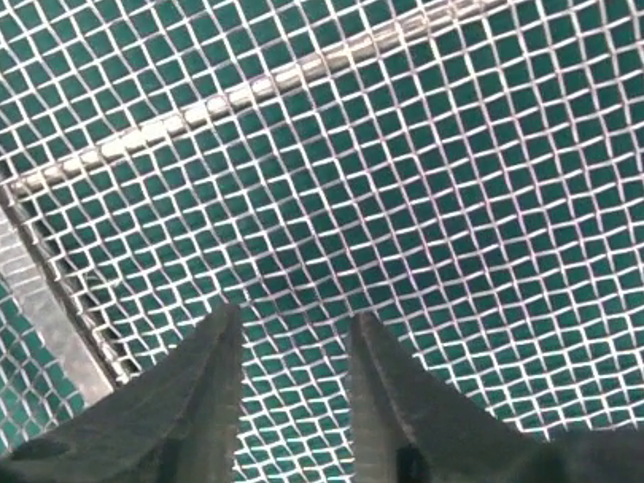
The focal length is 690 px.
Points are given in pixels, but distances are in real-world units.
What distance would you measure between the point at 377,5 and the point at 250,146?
37mm

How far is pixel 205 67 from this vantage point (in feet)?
0.440

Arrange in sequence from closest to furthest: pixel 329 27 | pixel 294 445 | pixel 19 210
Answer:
pixel 329 27
pixel 19 210
pixel 294 445

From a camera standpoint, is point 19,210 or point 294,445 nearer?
point 19,210

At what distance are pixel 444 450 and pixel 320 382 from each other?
0.315ft

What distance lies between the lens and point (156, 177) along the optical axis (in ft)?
0.479

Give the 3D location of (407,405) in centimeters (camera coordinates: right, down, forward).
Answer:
(1.1, 2.1, 8.9)

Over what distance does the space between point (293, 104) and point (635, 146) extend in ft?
0.220

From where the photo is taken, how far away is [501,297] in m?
0.152

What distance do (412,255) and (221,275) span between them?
0.141ft

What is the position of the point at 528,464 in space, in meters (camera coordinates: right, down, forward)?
(0.012, 0.013, 0.040)

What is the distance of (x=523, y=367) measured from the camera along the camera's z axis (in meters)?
0.160

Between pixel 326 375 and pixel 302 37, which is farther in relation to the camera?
pixel 326 375

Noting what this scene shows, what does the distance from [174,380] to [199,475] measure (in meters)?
0.015

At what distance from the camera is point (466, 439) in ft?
0.256

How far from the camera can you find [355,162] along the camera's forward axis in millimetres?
141

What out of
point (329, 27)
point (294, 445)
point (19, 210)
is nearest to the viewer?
point (329, 27)

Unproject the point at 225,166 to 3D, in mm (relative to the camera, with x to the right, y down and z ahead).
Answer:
(-20, -16, 143)

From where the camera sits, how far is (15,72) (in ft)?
0.451

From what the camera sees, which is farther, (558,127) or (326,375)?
(326,375)

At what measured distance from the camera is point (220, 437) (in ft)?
0.360

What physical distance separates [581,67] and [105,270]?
0.361 feet

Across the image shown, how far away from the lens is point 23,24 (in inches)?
5.23
